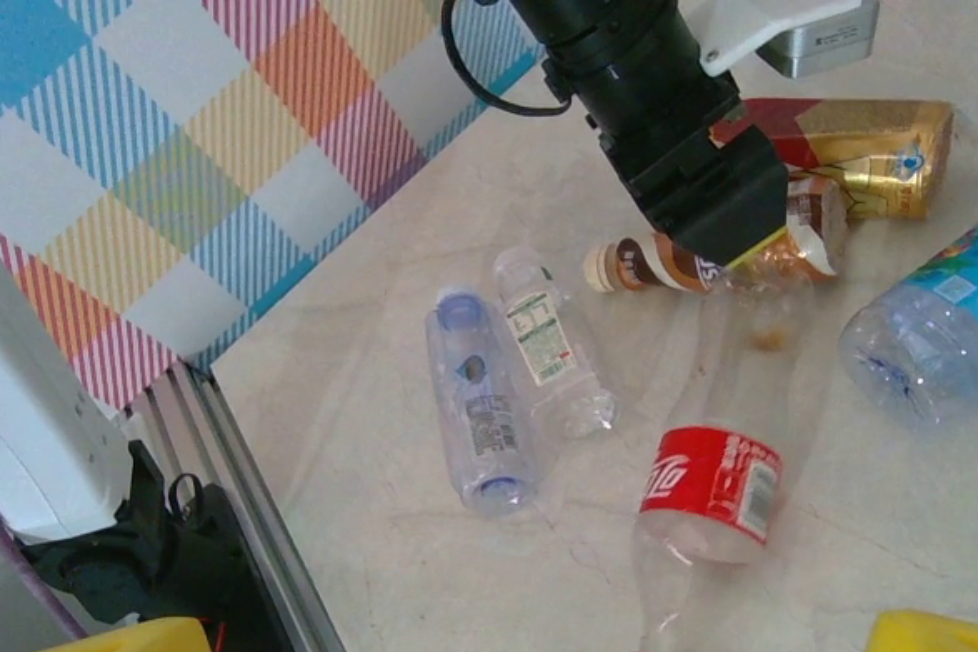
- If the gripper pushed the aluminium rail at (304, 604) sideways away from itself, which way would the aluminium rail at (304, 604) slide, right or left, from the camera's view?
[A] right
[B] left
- [B] left
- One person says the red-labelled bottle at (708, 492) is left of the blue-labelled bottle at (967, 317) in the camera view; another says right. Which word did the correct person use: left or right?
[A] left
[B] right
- [A] left
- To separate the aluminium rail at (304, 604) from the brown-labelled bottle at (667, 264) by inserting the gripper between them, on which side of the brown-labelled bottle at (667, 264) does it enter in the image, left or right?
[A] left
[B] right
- [A] left
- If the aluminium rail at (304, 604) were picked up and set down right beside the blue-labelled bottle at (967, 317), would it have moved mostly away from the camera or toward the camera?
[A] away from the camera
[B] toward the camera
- [B] toward the camera
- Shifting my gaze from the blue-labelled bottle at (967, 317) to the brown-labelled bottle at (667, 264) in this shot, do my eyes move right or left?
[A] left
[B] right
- [A] left
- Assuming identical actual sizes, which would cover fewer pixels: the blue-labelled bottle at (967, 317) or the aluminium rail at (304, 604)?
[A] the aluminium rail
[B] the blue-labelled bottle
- [A] the aluminium rail
